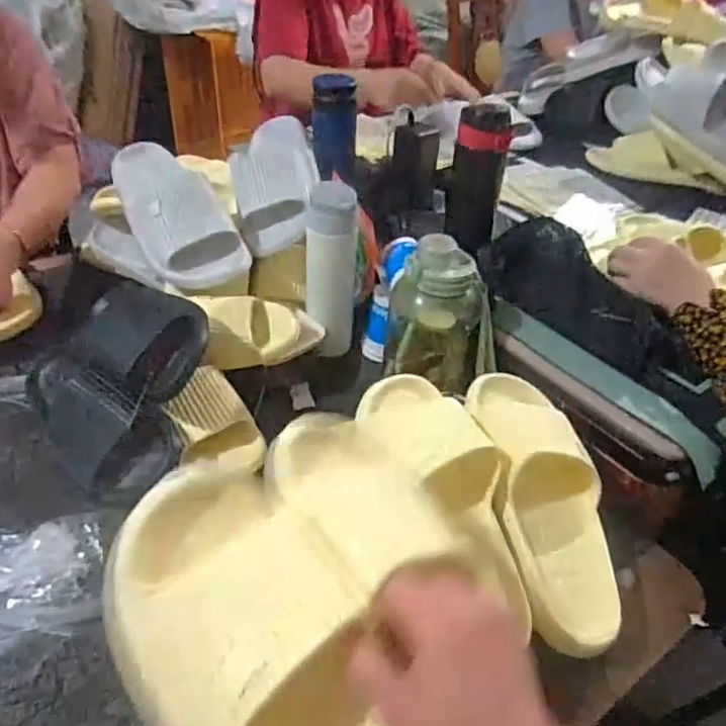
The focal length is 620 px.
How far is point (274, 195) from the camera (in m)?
0.879
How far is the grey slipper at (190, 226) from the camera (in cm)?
79.8
